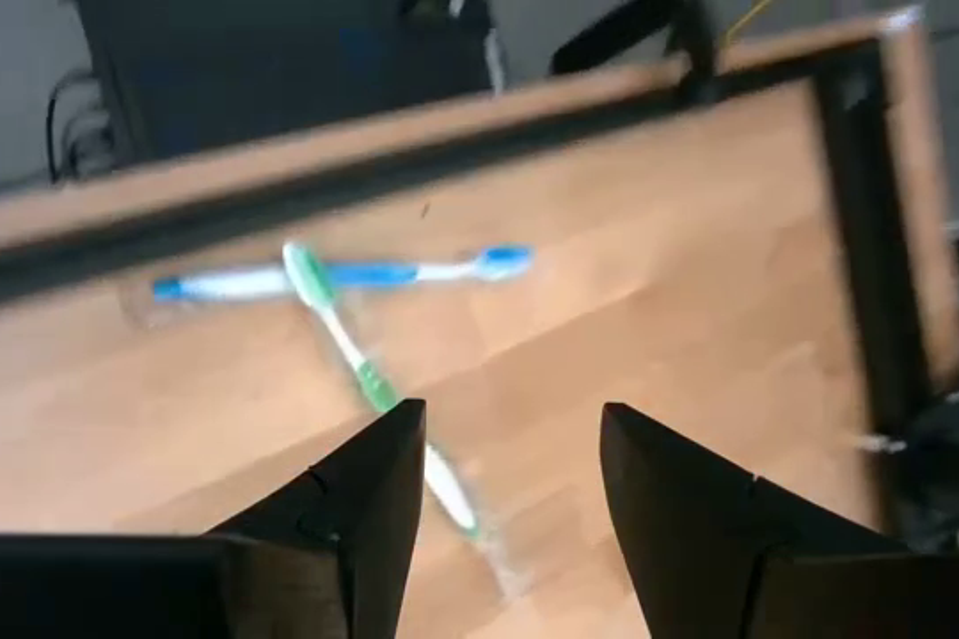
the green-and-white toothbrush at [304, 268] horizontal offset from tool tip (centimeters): 8.0 left
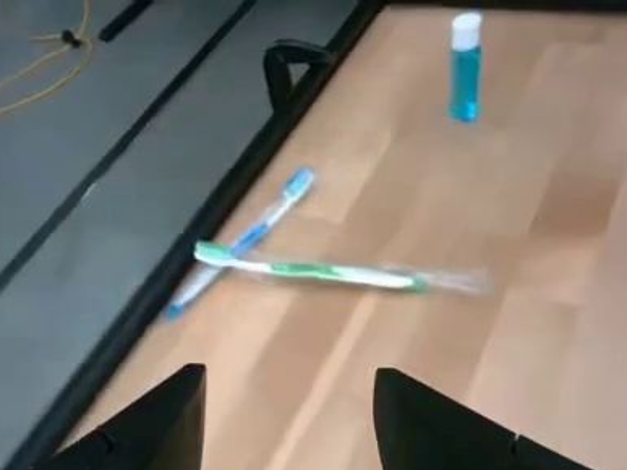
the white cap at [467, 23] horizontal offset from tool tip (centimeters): 17.4 right
